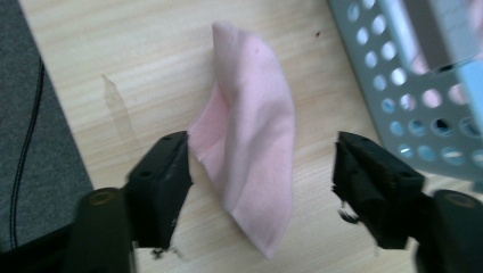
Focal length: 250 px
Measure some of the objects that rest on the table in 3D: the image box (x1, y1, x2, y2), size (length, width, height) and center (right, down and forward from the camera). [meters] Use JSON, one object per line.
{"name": "pink cloth", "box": [188, 23, 295, 258], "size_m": [0.145, 0.068, 0.021], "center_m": [0.001, 0.006, 0.154]}

